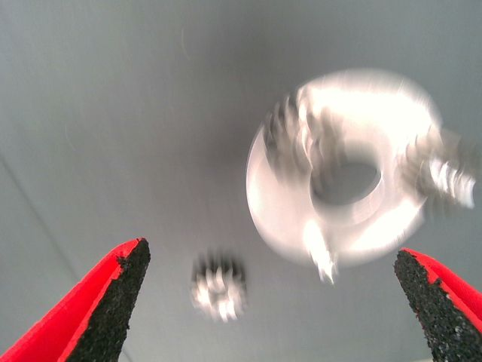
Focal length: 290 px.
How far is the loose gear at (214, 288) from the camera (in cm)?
24.2
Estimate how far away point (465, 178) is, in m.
0.190
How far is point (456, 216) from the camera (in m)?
0.224
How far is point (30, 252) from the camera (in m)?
0.211
